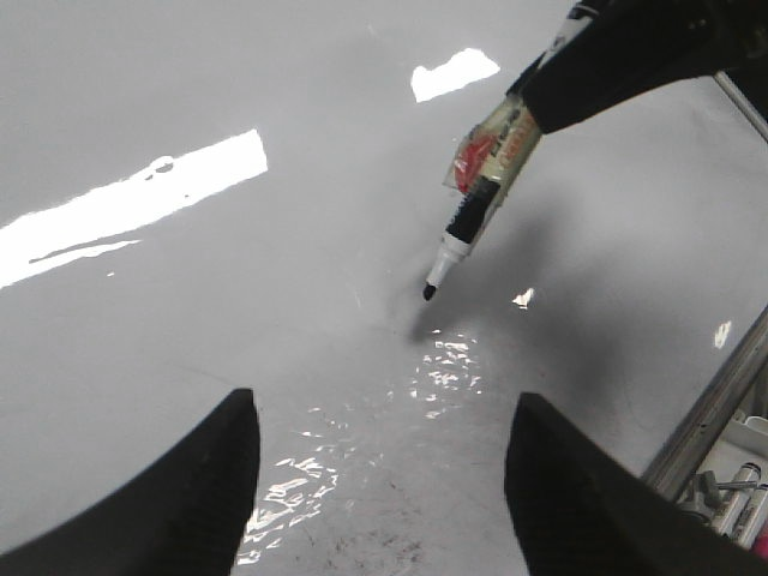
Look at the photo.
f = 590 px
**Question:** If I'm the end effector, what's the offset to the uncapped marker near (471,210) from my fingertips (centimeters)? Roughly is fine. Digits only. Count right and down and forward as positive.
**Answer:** (+4, -1, +14)

